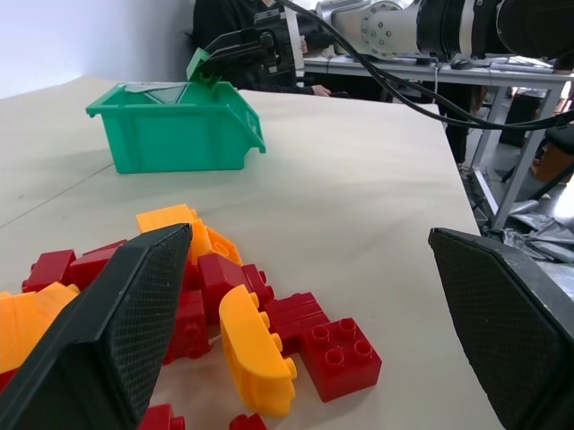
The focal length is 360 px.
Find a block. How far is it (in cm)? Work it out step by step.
Pixel: (342, 362)
Opposite edges: (325, 325), (356, 391)
Span in the image = √((356 - 325)² + (391 - 325)²) = 73 px
Physical span ≈ 3.5 cm
Distance from the camera = focal length · physical span / span in the image = 360 · 3.5 / 73 = 17.3 cm
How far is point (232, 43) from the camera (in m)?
0.386
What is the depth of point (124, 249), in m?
0.075
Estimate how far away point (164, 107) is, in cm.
35.0
